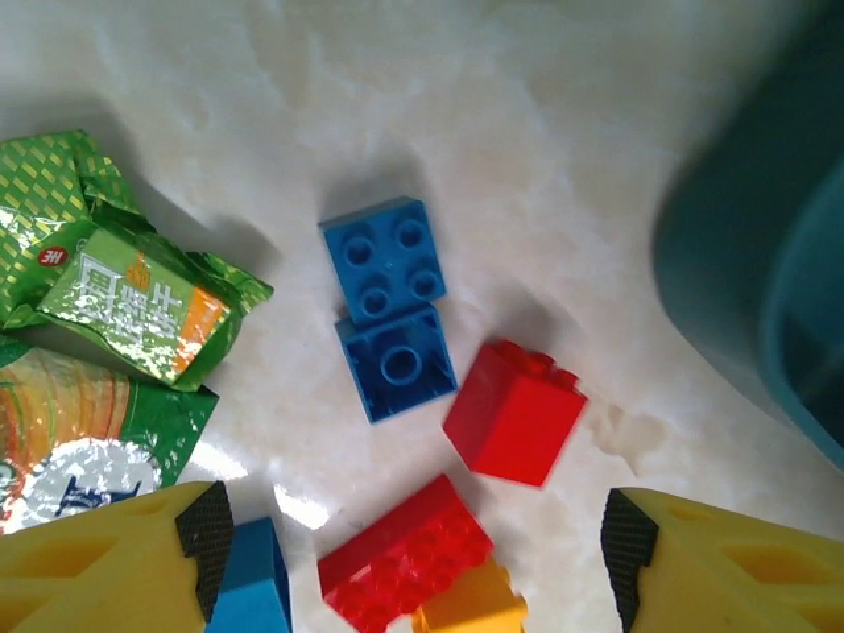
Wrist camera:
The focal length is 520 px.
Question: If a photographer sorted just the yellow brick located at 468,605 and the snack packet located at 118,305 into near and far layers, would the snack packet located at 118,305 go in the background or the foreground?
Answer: the foreground

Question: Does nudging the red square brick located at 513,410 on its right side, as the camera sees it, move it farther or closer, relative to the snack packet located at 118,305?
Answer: closer

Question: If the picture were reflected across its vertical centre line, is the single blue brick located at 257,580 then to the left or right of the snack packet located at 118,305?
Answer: left

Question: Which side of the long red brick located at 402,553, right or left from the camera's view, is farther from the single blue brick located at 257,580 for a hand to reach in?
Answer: right

